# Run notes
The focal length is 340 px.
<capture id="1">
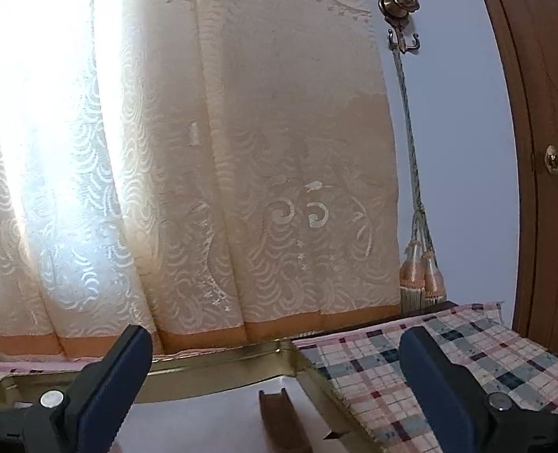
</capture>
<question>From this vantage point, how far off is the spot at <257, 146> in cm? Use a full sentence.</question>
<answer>The spot at <257, 146> is at a depth of 34.7 centimetres.</answer>
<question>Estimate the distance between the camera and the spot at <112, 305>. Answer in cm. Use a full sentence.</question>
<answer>The spot at <112, 305> lies at roughly 34.9 centimetres from the camera.</answer>
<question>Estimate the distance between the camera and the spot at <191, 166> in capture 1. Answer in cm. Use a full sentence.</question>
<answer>From where the picture was taken, the spot at <191, 166> in capture 1 is about 34.2 centimetres away.</answer>
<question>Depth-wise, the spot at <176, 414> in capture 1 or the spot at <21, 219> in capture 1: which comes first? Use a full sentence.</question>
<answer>Of the spot at <21, 219> in capture 1 and the spot at <176, 414> in capture 1, the one nearer the lens is the spot at <176, 414> in capture 1.</answer>
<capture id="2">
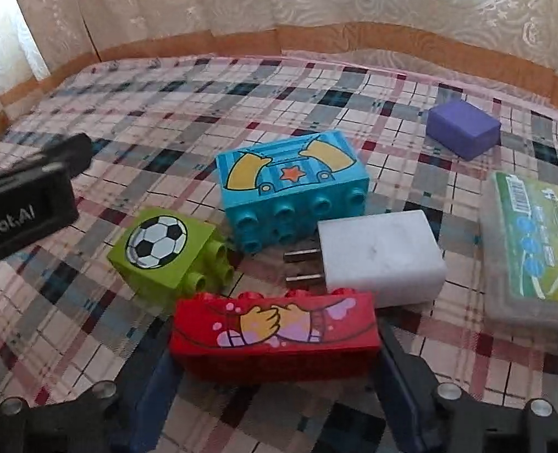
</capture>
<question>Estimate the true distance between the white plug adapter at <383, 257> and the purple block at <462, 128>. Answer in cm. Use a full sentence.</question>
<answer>The real-world distance between the white plug adapter at <383, 257> and the purple block at <462, 128> is approximately 11.7 centimetres.</answer>
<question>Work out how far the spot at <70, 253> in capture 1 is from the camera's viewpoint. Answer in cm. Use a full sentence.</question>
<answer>Seen from the camera, the spot at <70, 253> in capture 1 lies at a depth of 32.6 centimetres.</answer>
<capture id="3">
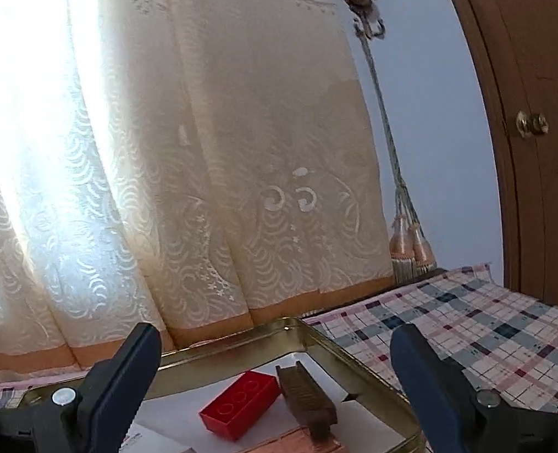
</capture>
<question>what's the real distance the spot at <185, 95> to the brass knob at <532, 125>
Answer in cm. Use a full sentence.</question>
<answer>The brass knob at <532, 125> lies at a distance from the spot at <185, 95> of about 67.2 centimetres.</answer>
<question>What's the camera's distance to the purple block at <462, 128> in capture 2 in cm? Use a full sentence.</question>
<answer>The range from the camera to the purple block at <462, 128> in capture 2 is 17.8 centimetres.</answer>
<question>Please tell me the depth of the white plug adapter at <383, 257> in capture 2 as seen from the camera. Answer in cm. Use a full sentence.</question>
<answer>Along the camera's viewing axis, the white plug adapter at <383, 257> in capture 2 is 12.2 centimetres out.</answer>
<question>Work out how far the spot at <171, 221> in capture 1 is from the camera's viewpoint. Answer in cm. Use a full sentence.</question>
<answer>The estimated depth of the spot at <171, 221> in capture 1 from the camera is 35.3 centimetres.</answer>
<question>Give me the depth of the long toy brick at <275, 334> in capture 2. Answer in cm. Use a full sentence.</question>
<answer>The distance from the camera to the long toy brick at <275, 334> in capture 2 is 9.6 centimetres.</answer>
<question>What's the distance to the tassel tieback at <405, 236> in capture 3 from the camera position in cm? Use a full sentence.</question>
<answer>The estimated depth of the tassel tieback at <405, 236> in capture 3 from the camera is 49.2 centimetres.</answer>
